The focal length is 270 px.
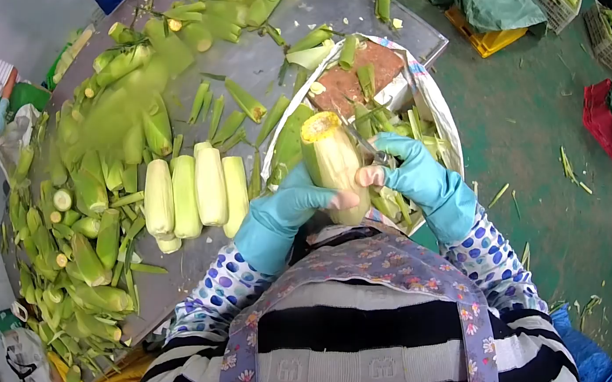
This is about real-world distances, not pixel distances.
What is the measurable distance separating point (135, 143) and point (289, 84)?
0.477 metres

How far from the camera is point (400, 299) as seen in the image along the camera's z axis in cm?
19.6

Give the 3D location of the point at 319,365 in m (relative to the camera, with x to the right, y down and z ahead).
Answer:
(0.010, 0.124, 0.162)

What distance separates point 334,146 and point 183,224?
404mm

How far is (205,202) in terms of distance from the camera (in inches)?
21.06

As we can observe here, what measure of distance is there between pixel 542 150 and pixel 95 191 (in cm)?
247.8

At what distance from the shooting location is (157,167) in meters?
0.544

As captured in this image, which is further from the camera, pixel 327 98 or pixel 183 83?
pixel 183 83

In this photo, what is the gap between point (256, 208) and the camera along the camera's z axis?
0.376m

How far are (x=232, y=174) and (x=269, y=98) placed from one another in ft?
0.728

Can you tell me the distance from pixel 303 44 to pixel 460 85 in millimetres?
1367

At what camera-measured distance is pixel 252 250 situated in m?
0.367

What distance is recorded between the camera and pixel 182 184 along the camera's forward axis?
0.552 meters

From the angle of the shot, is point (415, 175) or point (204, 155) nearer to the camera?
point (415, 175)

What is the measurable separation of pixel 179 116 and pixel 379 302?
0.709m

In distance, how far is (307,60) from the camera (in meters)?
0.603

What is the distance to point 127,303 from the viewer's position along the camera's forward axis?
0.678 metres

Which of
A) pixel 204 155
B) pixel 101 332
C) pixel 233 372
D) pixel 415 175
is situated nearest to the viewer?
pixel 233 372

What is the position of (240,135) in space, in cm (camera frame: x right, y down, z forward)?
(-16.2, -13.7, 65.0)

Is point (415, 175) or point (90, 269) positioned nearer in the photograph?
point (415, 175)

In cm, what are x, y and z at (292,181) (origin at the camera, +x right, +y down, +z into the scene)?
(-1.8, -1.2, 36.4)

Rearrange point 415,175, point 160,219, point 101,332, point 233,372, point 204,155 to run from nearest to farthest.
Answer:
point 233,372
point 415,175
point 160,219
point 204,155
point 101,332

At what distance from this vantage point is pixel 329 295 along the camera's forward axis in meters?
0.205
